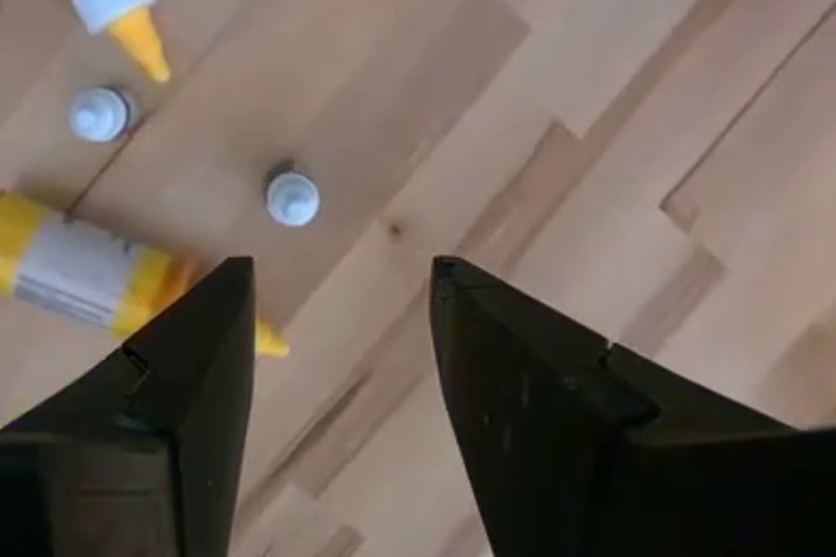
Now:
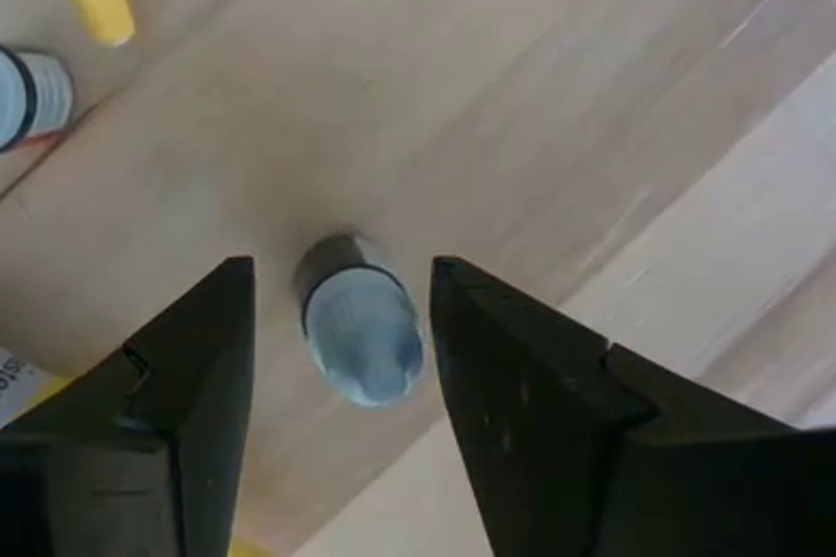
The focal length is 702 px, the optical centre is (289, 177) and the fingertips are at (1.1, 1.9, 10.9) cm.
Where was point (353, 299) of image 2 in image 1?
[288, 185]
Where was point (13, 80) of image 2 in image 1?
[124, 105]
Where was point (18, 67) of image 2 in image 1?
[121, 97]
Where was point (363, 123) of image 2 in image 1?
[287, 105]
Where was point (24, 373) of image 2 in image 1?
[134, 245]
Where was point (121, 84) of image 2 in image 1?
[160, 101]
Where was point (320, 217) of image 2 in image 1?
[271, 154]
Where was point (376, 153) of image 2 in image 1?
[295, 119]
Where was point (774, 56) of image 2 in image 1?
[491, 48]
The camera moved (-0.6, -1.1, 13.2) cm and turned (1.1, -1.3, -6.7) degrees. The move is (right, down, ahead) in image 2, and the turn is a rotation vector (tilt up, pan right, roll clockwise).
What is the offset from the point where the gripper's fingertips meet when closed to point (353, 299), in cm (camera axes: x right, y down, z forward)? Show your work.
Same point in image 1: (288, 185)
Lens distortion: small
Without the rotation = (288, 185) rotated by (-1.1, 1.3, 6.7) degrees = (302, 199)
Shift in y = 199 − 299 = -100 px
Pixels from centre = 199 − 177 = 22 px
Depth = (focal length × move down − pixels from centre × move ahead) / shift = (702 × (-1.1) − 22 × 13.2) / (-100) = (-772.2 − 290.4) / (-100) = -1062.6 / (-100) = 10.6 cm
Right of the camera = (x − centre x) × depth / focal length = (353 − 289) × 10.6 / 702 = 1.0 cm
Down from the camera = (y − centre y) × depth / focal length = (299 − 177) × 10.6 / 702 = 1.8 cm
From the fingertips = (right, down, depth) − fingertips = (1.0, 1.8, 10.6) − (1.1, 1.9, 10.9) = (-0.1, -0.1, -0.3) cm
Between the fingers? yes
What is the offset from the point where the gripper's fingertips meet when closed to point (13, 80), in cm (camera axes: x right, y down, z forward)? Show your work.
Same point in image 1: (124, 105)
Lens distortion: small
Without the rotation = (124, 105) rotated by (-1.1, 1.3, 6.7) degrees = (150, 101)
Shift in x = 150 − 13 = 137 px
Pixels from centre = 150 − 289 = -139 px
Depth = (focal length × move right − pixels from centre × move ahead) / shift = (702 × (-0.6) − (-139) × 13.2) / 137 = (-421.2 − (-1834.8)) / 137 = 1413.6 / 137 = 10.3 cm
Right of the camera = (x − centre x) × depth / focal length = (13 − 289) × 10.3 / 702 = -4.0 cm
Down from the camera = (y − centre y) × depth / focal length = (80 − 177) × 10.3 / 702 = -1.4 cm
From the fingertips = (right, down, depth) − fingertips = (-4.0, -1.4, 10.3) − (1.1, 1.9, 10.9) = (-5.1, -3.3, -0.6) cm
Between the fingers? no
